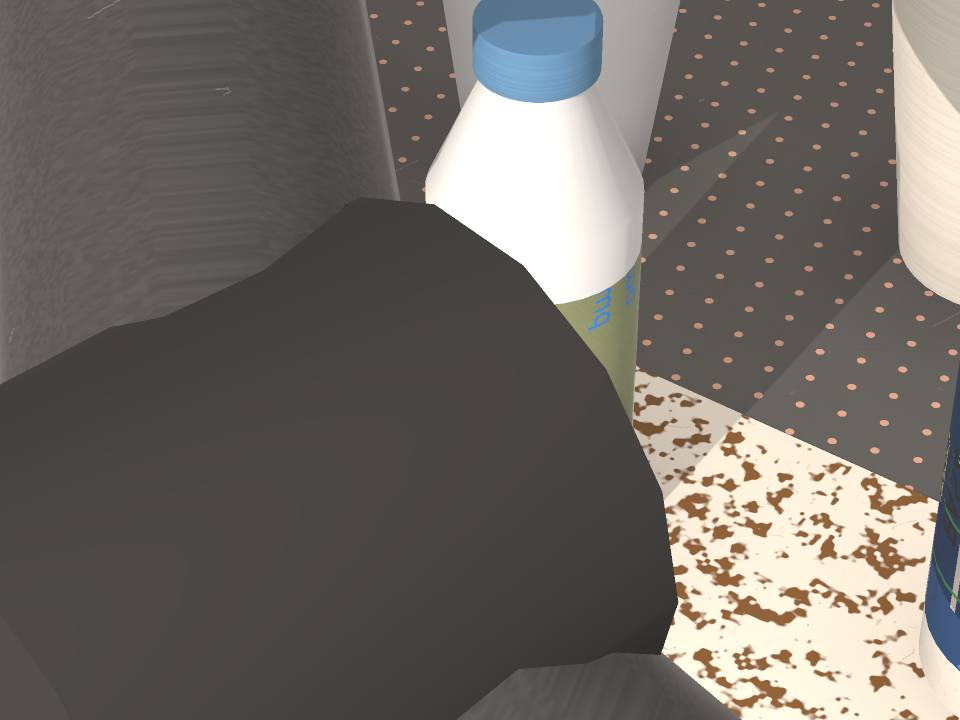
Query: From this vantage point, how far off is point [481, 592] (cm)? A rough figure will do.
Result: 37
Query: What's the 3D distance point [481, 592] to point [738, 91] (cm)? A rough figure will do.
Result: 55
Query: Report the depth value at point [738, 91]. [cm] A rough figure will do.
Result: 91
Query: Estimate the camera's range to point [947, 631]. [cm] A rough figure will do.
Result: 69
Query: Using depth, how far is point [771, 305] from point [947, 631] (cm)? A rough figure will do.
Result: 16
